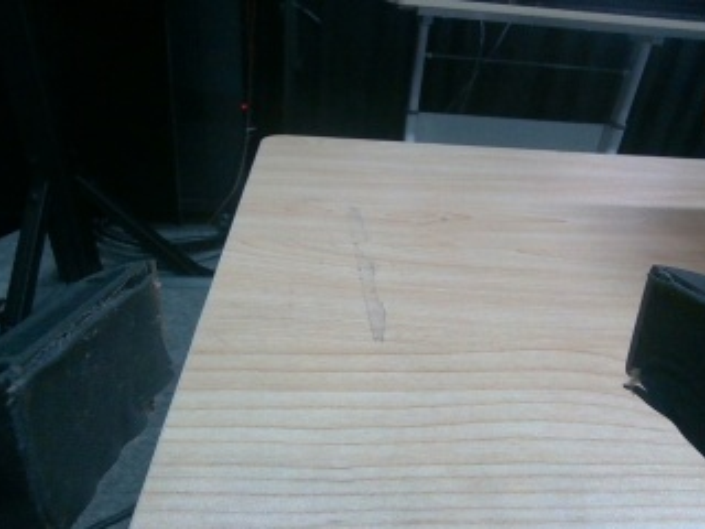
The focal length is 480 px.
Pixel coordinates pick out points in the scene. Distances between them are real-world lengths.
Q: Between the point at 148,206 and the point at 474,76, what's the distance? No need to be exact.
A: 44 in
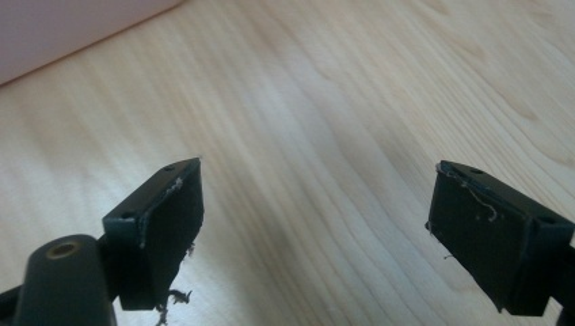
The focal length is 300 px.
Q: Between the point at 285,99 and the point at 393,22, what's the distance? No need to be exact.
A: 3 in
